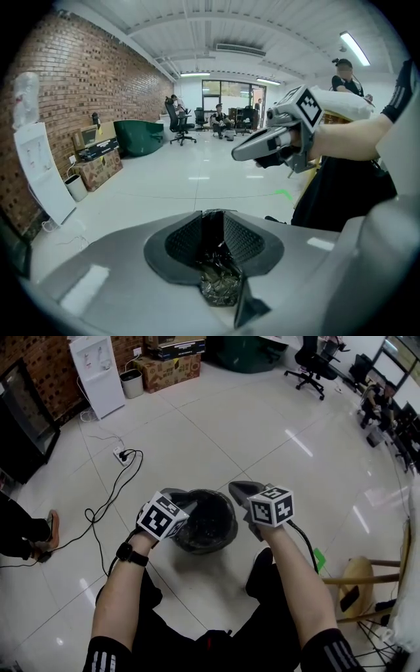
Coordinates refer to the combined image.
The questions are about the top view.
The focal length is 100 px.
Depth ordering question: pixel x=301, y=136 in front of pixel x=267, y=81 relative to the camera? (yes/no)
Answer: yes
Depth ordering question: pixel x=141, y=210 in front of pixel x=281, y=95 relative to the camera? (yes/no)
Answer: yes
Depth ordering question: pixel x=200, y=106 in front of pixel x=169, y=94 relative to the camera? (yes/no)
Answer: no
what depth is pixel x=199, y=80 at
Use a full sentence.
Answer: In this image, the depth of pixel x=199, y=80 is roughly 4.03 meters.
